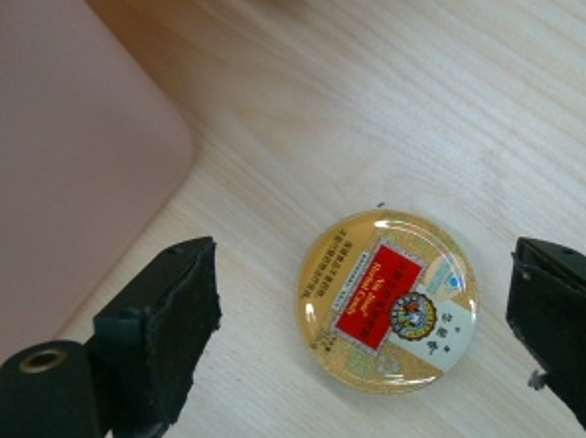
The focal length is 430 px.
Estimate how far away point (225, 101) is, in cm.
19.4
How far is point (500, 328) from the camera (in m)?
0.183
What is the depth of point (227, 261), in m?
0.188
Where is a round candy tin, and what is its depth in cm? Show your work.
Position in the image: (387, 285)
Opposite edges: (386, 210), (386, 391)
Span in pixels = 391 - 210 = 181 px
Actual span ≈ 6.8 cm
Depth = focal length · actual span / span in pixels = 430 · 6.8 / 181 = 16.2 cm
